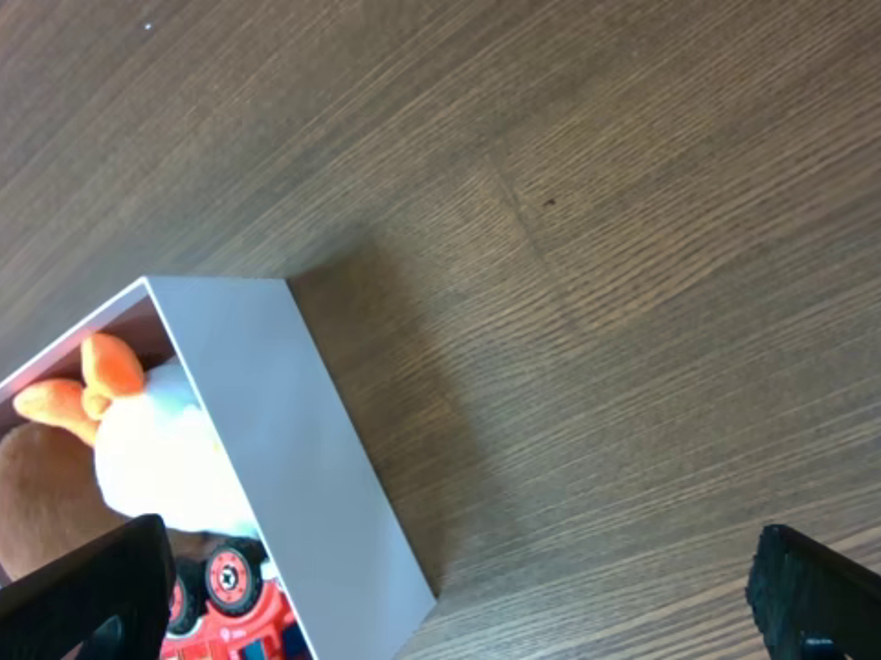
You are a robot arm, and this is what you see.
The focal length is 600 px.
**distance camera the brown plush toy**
I'd say 11.3 inches.

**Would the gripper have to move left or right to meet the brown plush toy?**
Left, that's it.

